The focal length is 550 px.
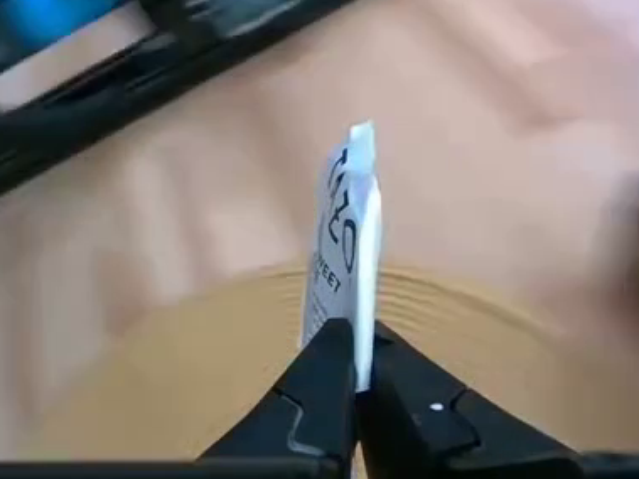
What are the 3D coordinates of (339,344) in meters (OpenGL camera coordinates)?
(0.003, -0.018, -0.092)

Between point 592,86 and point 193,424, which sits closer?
point 193,424

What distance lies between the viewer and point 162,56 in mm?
444

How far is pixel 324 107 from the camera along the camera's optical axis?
385mm

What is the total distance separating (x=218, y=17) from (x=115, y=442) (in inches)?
12.30

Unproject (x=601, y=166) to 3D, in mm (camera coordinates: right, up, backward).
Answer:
(147, 38, -291)

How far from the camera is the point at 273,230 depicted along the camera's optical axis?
0.337m

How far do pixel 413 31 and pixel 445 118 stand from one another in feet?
0.307

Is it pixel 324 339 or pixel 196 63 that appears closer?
pixel 324 339

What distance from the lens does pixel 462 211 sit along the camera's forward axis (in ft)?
0.992

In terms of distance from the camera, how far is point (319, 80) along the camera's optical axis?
403 millimetres

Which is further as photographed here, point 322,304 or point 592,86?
point 592,86

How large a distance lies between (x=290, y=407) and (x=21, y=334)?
352 mm

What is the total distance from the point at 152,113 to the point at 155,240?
13.4cm

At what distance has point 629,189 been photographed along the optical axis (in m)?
0.279

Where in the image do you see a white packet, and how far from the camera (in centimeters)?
(348, 231), 10.9 centimeters

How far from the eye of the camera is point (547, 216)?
0.285 metres

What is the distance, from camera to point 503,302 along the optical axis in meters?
0.266
